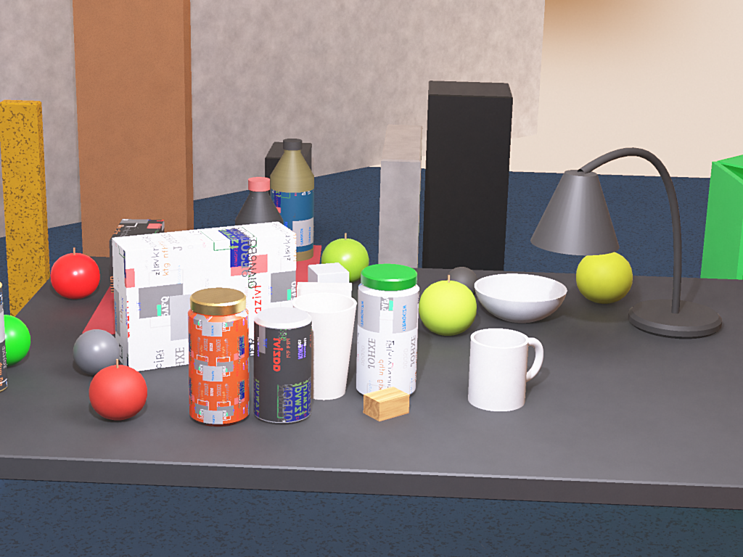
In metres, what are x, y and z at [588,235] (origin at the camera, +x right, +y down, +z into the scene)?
(0.263, -0.052, 1.676)

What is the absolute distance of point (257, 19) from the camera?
5.889m

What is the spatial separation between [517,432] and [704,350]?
15.60 inches

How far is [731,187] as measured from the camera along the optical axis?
3161 mm

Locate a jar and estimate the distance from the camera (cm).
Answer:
(387,328), 161.2 cm

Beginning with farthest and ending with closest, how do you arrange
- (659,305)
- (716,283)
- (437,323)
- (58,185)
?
(58,185)
(716,283)
(659,305)
(437,323)

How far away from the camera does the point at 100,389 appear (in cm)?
154.5

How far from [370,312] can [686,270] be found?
3.637 meters

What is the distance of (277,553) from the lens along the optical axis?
297.7cm

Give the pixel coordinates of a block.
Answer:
(386, 403)

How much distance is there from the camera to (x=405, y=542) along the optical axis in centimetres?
303.7

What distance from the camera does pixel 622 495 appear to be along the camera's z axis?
1.458 metres

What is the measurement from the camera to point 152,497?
3.216 m

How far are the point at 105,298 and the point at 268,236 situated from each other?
36.1cm

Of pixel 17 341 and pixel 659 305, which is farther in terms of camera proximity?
pixel 659 305

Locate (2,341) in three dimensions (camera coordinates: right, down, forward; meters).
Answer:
(-0.434, 0.074, 1.628)

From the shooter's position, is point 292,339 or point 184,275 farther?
point 184,275

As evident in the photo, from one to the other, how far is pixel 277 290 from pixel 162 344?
0.534 feet

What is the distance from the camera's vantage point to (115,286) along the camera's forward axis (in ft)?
5.677
